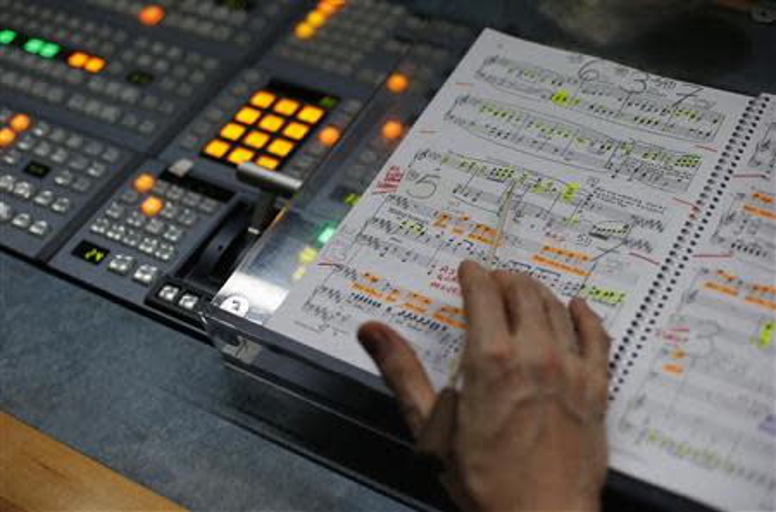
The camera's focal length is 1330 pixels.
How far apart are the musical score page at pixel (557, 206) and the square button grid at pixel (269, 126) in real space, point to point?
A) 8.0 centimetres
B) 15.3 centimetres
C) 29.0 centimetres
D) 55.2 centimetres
C) 29.0 centimetres
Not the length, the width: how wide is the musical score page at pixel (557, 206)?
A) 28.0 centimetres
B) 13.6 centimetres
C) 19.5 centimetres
C) 19.5 centimetres
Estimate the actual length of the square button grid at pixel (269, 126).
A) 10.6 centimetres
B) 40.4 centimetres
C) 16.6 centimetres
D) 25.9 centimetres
A) 10.6 centimetres
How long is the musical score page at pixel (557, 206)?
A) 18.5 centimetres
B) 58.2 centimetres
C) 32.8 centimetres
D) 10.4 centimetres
C) 32.8 centimetres
